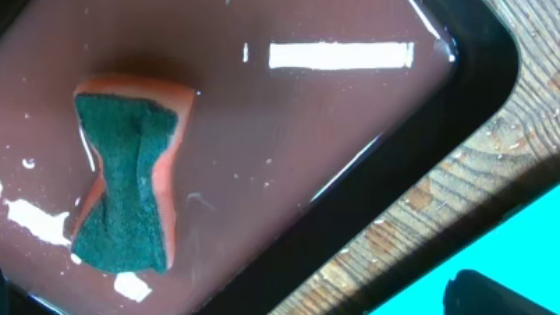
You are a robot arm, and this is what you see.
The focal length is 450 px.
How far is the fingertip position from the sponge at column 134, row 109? approximately 4.5 inches
